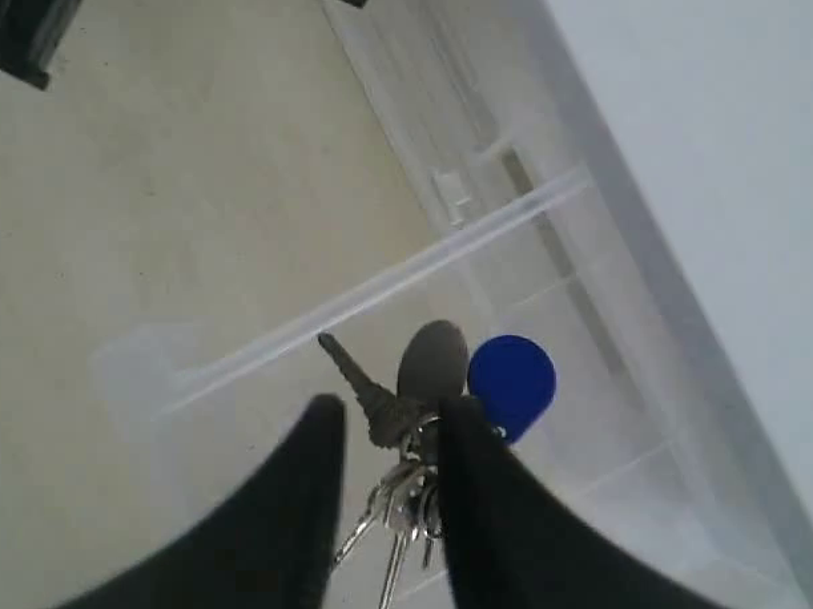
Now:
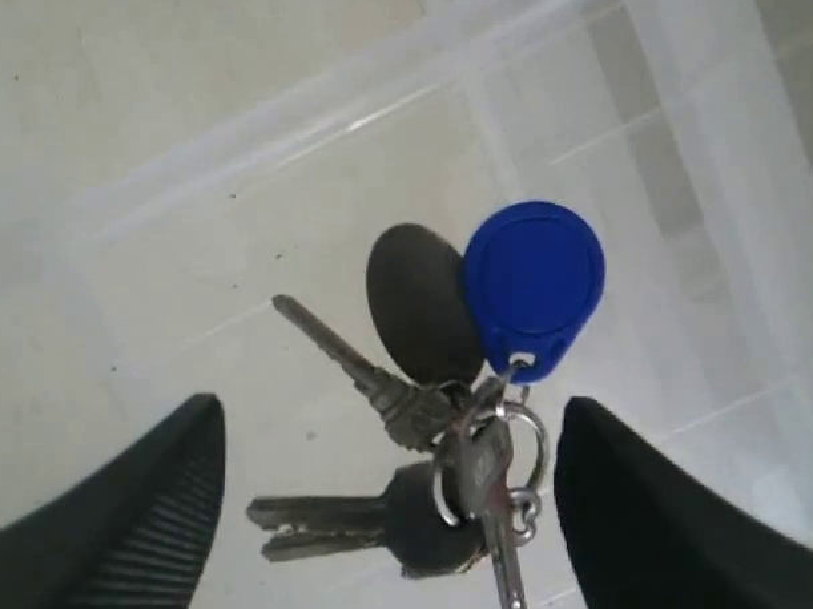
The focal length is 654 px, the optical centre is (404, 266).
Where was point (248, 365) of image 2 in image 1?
hidden
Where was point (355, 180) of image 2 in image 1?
[381, 333]
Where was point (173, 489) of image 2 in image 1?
on the gripper
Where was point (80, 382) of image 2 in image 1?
[170, 503]
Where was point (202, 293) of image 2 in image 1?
[266, 426]
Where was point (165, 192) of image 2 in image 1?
[241, 348]
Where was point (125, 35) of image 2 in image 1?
[217, 239]
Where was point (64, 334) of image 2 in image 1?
[160, 463]
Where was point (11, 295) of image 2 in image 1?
[122, 433]
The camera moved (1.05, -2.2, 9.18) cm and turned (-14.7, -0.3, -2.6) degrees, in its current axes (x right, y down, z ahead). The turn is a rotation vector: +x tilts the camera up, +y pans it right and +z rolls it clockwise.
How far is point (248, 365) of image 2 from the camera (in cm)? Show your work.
Match in image 1: hidden, so can't triangulate
Estimated depth ≈ 28.8 cm
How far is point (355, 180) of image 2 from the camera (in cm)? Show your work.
Match in image 1: (381, 333)
Lens distortion: small
Corrected for the turn = (381, 333) rotated by (14.7, 0.3, 2.6) degrees = (385, 163)
Parallax in x = 385 - 355 = 30 px
Pixels from centre = 385 - 404 = -19 px
Depth = (focal length · move right - pixels from centre · move ahead) / parallax = (654 · 1.05 - (-19) · 9.18) / 30 = (686.7 - (-174.42)) / 30 = 861.12 / 30 = 28.7 cm
